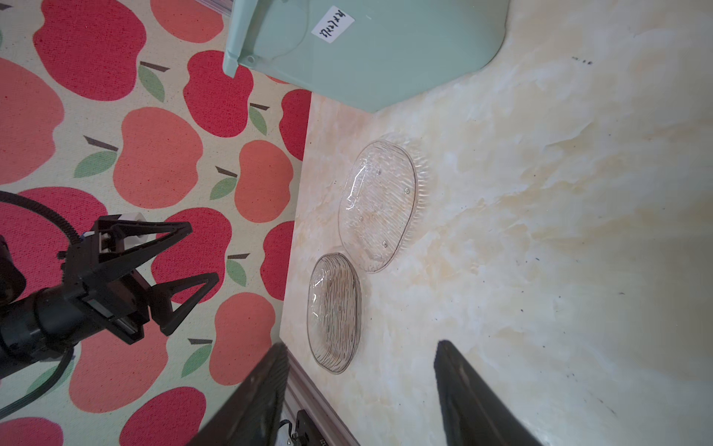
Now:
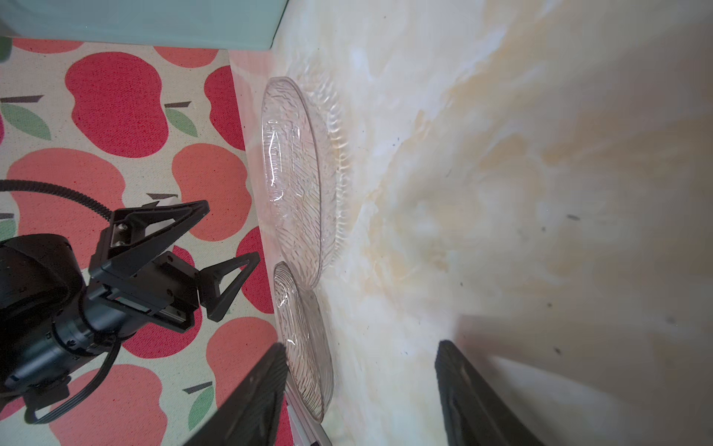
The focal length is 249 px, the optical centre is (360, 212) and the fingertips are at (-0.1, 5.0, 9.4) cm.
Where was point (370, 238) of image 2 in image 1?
[428, 251]
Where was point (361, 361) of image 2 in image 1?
[392, 329]
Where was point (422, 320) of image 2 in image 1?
[454, 300]
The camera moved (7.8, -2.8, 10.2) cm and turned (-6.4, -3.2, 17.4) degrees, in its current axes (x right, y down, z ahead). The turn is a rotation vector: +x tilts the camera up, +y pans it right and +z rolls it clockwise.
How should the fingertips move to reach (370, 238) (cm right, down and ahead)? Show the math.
In image 1: (428, 251)
Lens distortion: small
Without the rotation = (428, 251) rotated by (6.4, 3.2, -17.4) degrees = (447, 199)
Parallax in x = 447 - 370 = 77 px
Pixels from centre = 447 - 360 = 87 px
Depth = (focal length * move right - pixels from centre * move ahead) / parallax = (249 * 7.8 - 87 * 10.2) / 77 = (1942.2 - 887.4) / 77 = 1054.8 / 77 = 13.7 cm
Right of the camera = (x - centre x) * depth / focal length = (370 - 360) * 13.7 / 249 = 0.6 cm
Down from the camera = (y - centre y) * depth / focal length = (238 - 212) * 13.7 / 249 = 1.4 cm
Offset = (right, down, depth) - fingertips = (0.6, 1.4, 13.7) - (-0.1, 5.0, 9.4) = (0.7, -3.6, 4.3) cm
Would closing now pinch that exact spot? no
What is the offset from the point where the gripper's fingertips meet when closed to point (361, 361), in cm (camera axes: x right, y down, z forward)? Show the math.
In image 1: (392, 329)
Lens distortion: small
Without the rotation = (392, 329) rotated by (6.4, 3.2, -17.4) degrees = (433, 282)
Parallax in y = 282 - 361 = -79 px
Pixels from centre = 282 - 212 = 70 px
Depth = (focal length * move down - pixels from centre * move ahead) / parallax = (249 * (-2.8) - 70 * 10.2) / (-79) = (-697.2 - 714) / (-79) = -1411.2 / (-79) = 17.9 cm
Right of the camera ~ 0.1 cm
Down from the camera ~ 10.1 cm
Offset = (right, down, depth) - fingertips = (0.1, 10.1, 17.9) - (-0.1, 5.0, 9.4) = (0.2, 5.1, 8.5) cm
Would closing now pinch that exact spot? no
